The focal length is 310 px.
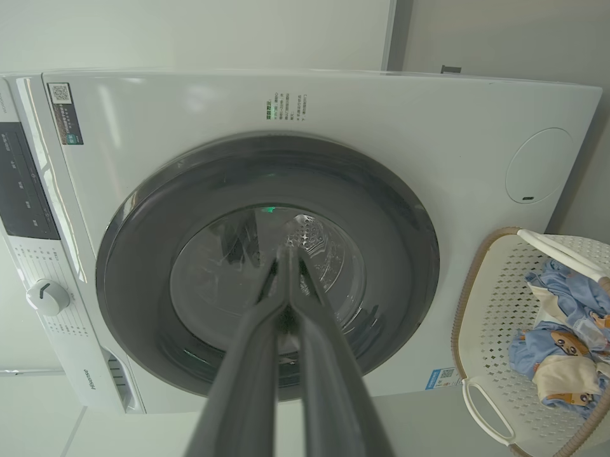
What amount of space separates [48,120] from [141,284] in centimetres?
21.3

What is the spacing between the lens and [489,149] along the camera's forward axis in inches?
16.80

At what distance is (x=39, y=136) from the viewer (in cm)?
32.8

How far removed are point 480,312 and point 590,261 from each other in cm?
22.6

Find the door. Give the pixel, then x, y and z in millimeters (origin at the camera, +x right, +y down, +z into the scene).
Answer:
[138, 254], at (-203, 30, 361)

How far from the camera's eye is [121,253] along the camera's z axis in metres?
0.347

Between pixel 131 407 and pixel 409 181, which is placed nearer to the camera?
pixel 409 181

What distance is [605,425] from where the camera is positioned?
33.9cm

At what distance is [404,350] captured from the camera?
0.569 m

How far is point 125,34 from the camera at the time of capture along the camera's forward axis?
84.7 centimetres

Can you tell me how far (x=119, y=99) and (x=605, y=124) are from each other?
614 millimetres

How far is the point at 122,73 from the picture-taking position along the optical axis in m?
0.320

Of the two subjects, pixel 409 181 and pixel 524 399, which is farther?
pixel 524 399

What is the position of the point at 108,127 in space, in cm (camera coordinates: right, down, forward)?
(-22.0, -11.4, 33.7)

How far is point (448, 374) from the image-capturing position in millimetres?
624

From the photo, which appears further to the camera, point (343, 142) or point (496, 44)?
point (496, 44)

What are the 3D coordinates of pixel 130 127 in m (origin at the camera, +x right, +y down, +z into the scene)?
(-0.196, -0.114, 0.341)

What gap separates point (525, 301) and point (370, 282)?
0.270 m
